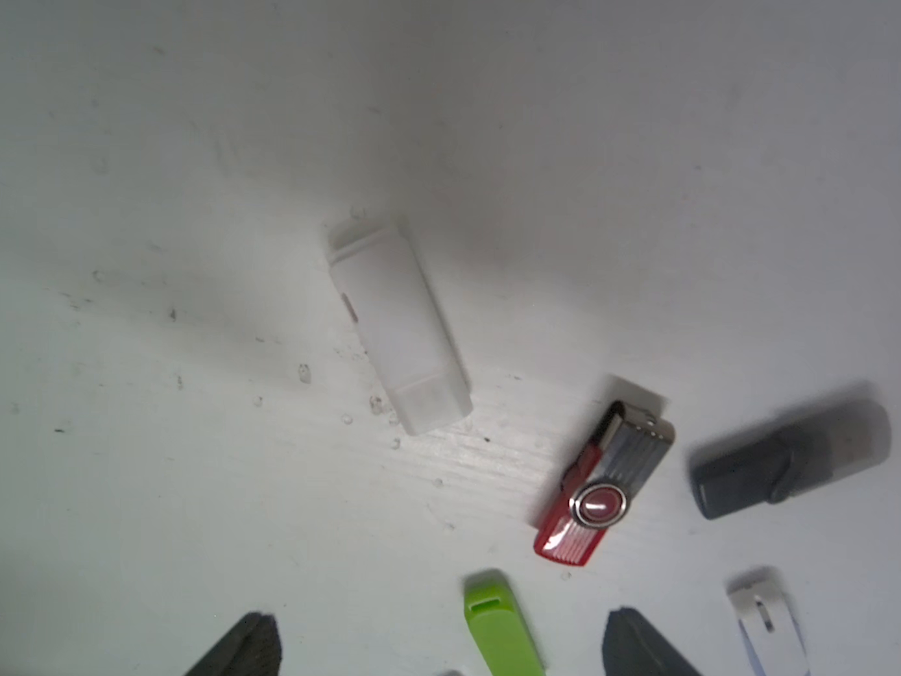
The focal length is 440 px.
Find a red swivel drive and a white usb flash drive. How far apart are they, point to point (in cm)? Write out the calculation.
Red swivel drive: pixel (604, 481), depth ≈ 12.8 cm
White usb flash drive: pixel (399, 326), depth ≈ 11.5 cm
Offset across the image ≈ 7.2 cm
Depth offset = 12.8 − 11.5 = 1.3 cm
Total distance = √(offset across the image² + depth offset²) = √(7.2² + 1.3²) = 7.3 cm
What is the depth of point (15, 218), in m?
0.106
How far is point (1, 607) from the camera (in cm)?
16.3
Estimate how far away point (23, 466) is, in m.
0.137
